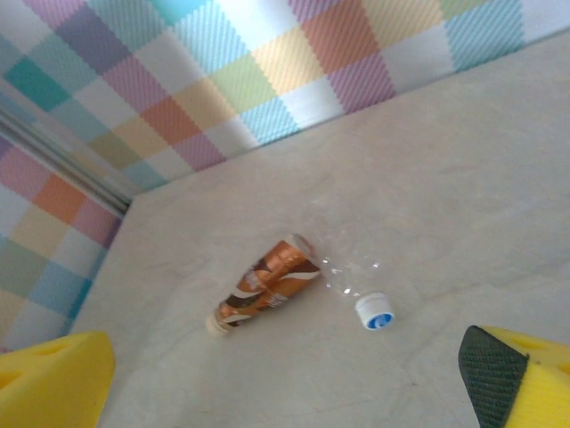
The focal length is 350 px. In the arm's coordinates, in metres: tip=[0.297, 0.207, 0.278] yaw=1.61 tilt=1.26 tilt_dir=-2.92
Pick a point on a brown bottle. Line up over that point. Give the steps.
Brown bottle: at (264, 292)
Where the gripper would land: below the image
Offset right in the image ≈ -0.151 m
Offset up in the image ≈ 0.174 m
Image right, in the arm's axes = (cos(yaw), sin(yaw)) = (cos(1.61), sin(1.61)) = (-0.039, 0.999)
Image up, in the arm's axes = (-sin(yaw), cos(yaw)) = (-0.999, -0.039)
Move = offset right * image right + offset up * image up = -0.151 * (-0.039, 0.999) + 0.174 * (-0.999, -0.039) = (-0.168, -0.158) m
New position = tip + move = (0.297, 0.207) + (-0.168, -0.158) = (0.129, 0.049) m
Length of the move = sqrt((-0.168)^2 + (-0.158)^2) = 0.231 m
Already lined up (within 0.02 m)? 0.231 >= 0.02, so no
